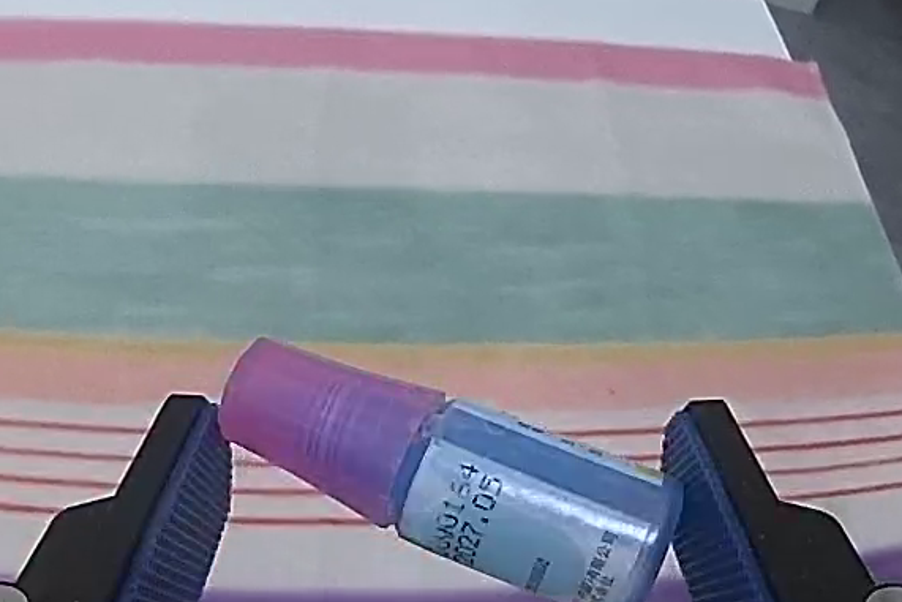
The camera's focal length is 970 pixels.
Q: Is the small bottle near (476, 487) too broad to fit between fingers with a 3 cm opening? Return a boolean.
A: false
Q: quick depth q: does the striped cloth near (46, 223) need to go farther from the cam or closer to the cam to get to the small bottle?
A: closer
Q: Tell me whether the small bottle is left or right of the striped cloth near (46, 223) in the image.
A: right
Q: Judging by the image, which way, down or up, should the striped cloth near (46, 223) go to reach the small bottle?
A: down
